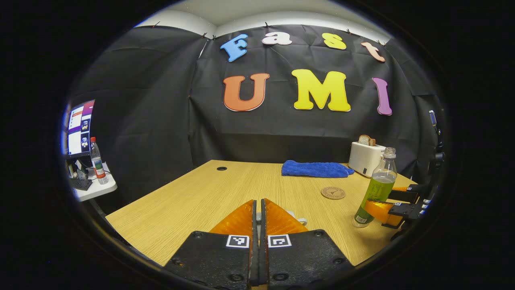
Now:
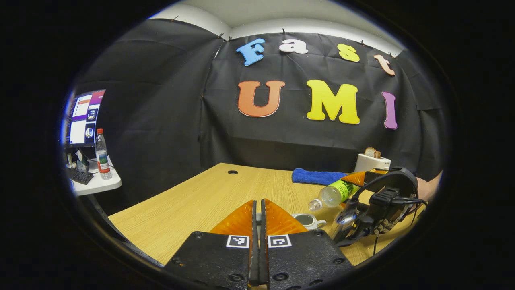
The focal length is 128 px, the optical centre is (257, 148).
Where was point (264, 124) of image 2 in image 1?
[251, 117]
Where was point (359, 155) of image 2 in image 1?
[353, 143]
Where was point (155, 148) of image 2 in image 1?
[148, 150]
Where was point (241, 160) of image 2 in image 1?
[232, 156]
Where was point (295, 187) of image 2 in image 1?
[284, 181]
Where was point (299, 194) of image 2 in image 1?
[287, 188]
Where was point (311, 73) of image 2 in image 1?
[295, 63]
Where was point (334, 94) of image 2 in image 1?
[321, 82]
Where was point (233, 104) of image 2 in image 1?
[219, 100]
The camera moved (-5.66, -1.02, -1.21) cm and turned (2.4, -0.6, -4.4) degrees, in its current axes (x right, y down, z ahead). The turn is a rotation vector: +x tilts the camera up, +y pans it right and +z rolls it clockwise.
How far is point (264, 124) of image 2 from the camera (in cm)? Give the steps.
Match in image 1: (251, 117)
Lens distortion: too large to triangulate
Estimated depth ≈ 76.3 cm
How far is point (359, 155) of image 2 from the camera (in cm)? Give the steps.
Match in image 1: (353, 143)
Lens distortion: too large to triangulate
Estimated depth ≈ 53.9 cm
